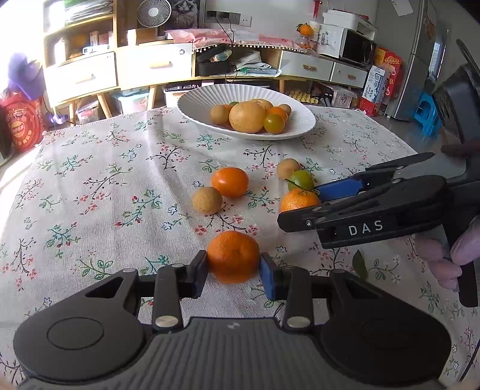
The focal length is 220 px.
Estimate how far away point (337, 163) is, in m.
0.29
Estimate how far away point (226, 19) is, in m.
1.02
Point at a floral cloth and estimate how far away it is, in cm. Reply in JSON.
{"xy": [102, 203], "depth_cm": 19.2}
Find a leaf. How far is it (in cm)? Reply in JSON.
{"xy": [357, 262], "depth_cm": 17.5}
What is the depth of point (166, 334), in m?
0.06
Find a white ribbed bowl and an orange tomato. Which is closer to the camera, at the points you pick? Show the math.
White ribbed bowl: pixel (195, 103), depth ≈ 32.5 cm
Orange tomato: pixel (230, 180), depth ≈ 20.9 cm
Compare the depths: 20.9 < 32.5
Closer to the camera: orange tomato
